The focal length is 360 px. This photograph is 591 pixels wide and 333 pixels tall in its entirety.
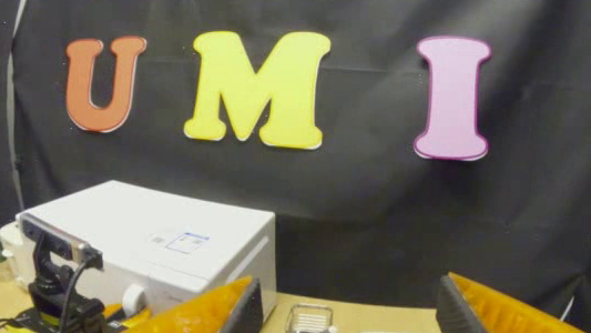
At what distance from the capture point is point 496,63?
2.172ft

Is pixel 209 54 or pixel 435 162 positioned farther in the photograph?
pixel 209 54

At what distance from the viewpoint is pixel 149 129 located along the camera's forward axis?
0.915 m

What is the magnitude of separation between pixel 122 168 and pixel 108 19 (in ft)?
1.651

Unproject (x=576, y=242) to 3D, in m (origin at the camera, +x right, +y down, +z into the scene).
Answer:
(0.706, 0.240, 0.679)

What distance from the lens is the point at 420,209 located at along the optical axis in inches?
30.41

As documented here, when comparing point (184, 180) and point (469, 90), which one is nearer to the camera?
point (469, 90)

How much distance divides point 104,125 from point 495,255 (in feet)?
3.717

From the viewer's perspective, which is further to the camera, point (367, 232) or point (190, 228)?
point (367, 232)

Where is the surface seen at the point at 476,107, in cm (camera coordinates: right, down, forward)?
(39.4, -14.5, 69.7)

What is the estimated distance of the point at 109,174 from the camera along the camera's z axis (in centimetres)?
96.2

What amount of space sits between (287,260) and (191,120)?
47.4 cm

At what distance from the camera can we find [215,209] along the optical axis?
69.4cm

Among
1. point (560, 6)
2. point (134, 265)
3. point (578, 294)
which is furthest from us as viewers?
point (578, 294)

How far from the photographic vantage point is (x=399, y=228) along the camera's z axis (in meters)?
0.793

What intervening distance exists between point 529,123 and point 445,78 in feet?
0.762

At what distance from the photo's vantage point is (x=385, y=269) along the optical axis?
82.1 centimetres

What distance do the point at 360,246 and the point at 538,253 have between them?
1.512 ft

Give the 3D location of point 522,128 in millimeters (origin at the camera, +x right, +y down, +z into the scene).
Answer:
(507, -92, 675)

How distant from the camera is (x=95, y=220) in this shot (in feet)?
1.846

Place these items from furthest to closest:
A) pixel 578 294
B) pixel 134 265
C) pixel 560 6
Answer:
pixel 578 294 > pixel 560 6 > pixel 134 265

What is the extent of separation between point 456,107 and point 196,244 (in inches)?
23.93

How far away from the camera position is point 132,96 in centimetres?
90.4
